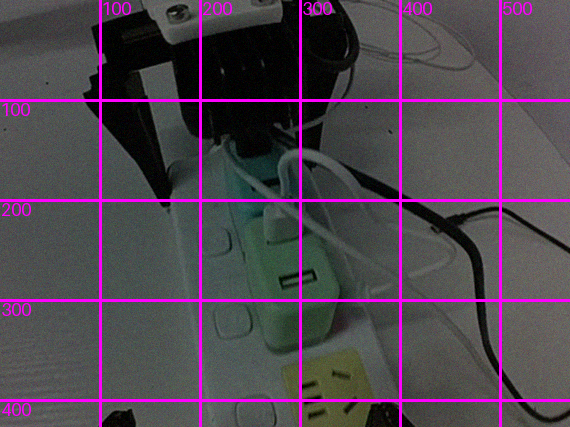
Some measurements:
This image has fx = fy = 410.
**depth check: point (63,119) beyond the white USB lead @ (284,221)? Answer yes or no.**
yes

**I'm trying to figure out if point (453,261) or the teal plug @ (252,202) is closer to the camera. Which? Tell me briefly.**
the teal plug @ (252,202)

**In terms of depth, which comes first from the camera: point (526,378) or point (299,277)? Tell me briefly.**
Point (299,277), it seems.

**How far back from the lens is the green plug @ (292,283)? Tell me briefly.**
The depth is 0.139 m.

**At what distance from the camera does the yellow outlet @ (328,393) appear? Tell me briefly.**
0.152 m.

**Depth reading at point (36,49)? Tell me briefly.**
0.344 m.

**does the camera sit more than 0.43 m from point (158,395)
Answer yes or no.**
no

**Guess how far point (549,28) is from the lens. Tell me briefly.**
Depth: 0.339 m.

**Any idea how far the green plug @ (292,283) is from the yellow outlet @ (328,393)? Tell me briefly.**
0.052 m

